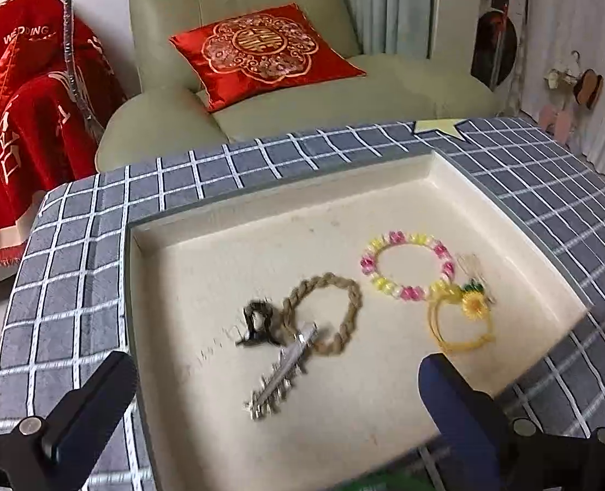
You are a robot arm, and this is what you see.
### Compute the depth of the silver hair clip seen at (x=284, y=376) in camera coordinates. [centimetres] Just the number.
17.7

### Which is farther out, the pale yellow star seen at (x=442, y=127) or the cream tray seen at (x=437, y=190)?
pale yellow star

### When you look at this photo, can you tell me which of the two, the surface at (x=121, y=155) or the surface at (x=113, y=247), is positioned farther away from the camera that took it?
surface at (x=121, y=155)

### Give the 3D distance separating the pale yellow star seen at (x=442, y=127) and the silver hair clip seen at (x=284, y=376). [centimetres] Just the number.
39.7

